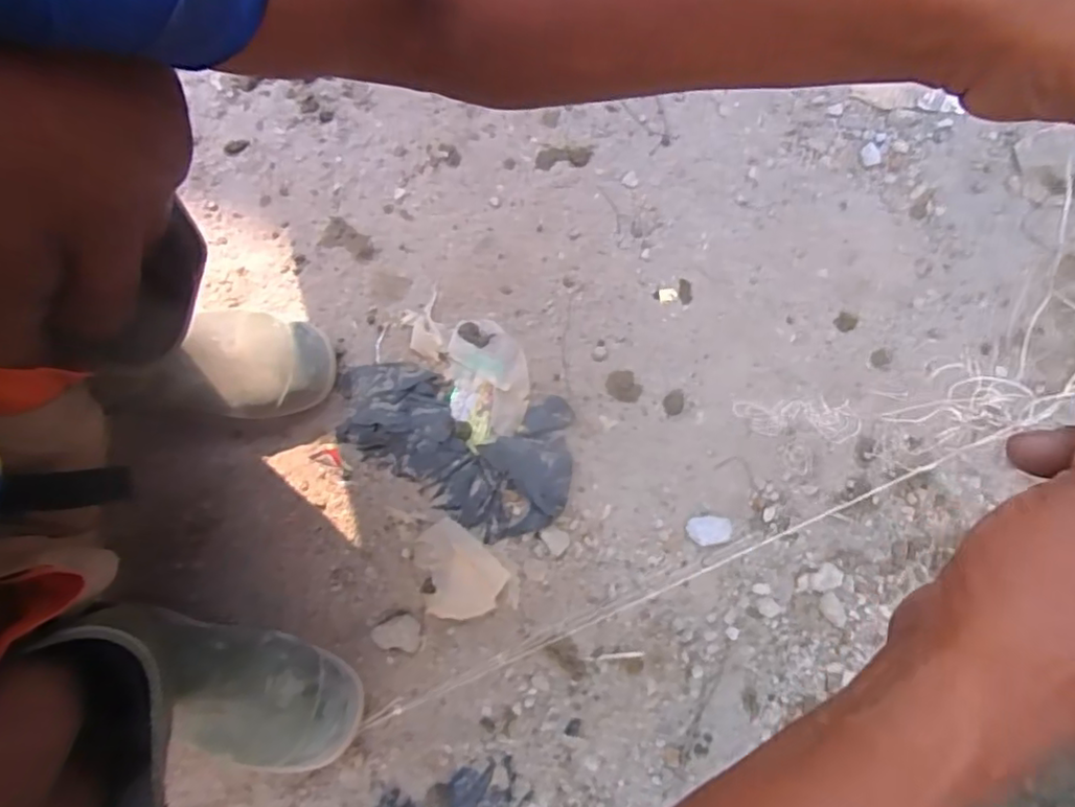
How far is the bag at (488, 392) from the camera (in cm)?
63.6
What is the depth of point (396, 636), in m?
0.587
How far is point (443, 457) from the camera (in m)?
0.612
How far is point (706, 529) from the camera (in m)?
0.605
